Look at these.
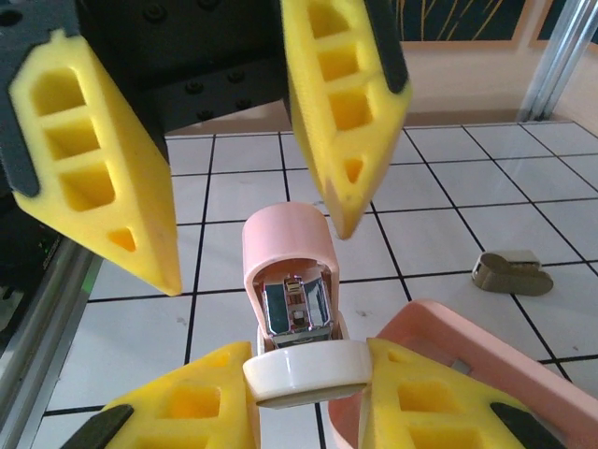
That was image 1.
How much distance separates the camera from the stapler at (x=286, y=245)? 3.1 inches
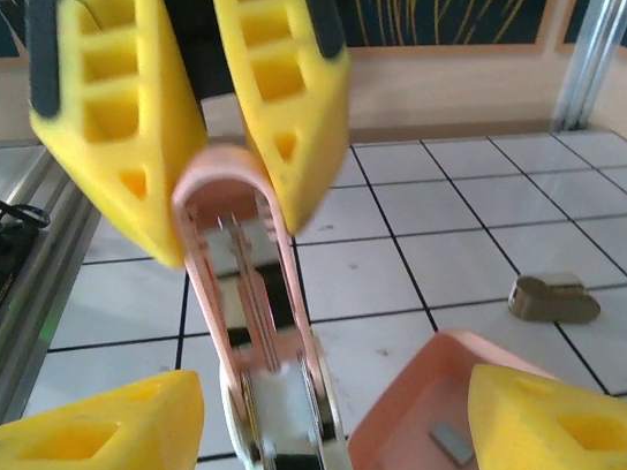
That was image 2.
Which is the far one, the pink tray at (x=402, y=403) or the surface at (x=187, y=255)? the pink tray at (x=402, y=403)
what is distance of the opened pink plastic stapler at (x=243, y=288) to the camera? 4.2 inches
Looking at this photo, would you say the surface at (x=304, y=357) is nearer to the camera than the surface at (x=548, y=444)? no
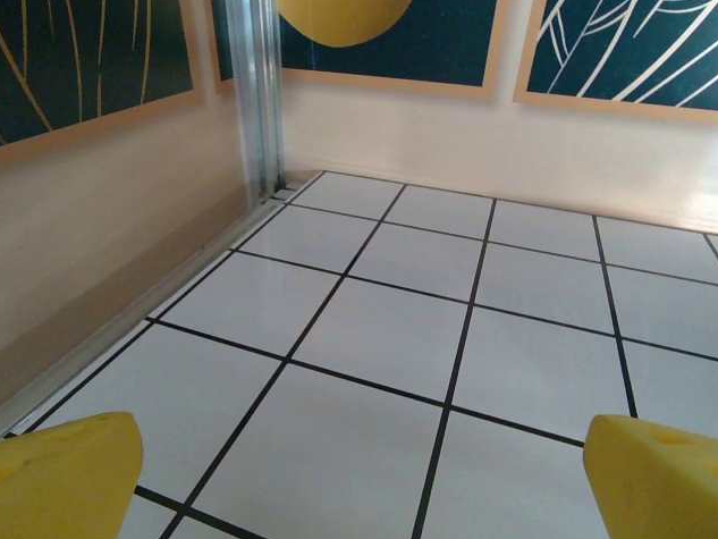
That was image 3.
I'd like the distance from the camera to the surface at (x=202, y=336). 11.5 inches
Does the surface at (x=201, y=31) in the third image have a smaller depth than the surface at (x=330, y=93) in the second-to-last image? no
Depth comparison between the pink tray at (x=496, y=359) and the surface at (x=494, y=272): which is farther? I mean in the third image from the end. the surface at (x=494, y=272)
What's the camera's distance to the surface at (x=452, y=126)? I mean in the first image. 23.7 inches
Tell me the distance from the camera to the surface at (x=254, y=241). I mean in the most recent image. 15.6 inches
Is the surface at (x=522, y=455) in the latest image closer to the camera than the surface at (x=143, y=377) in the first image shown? yes
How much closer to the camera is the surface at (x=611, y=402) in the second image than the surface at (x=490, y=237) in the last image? 13.6 inches
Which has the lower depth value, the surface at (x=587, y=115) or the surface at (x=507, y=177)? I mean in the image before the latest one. the surface at (x=507, y=177)
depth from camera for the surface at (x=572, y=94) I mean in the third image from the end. 24.5 inches
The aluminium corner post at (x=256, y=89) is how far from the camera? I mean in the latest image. 19.2 inches
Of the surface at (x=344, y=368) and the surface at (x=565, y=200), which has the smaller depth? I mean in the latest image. the surface at (x=344, y=368)
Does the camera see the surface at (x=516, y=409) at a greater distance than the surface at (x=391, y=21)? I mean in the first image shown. no
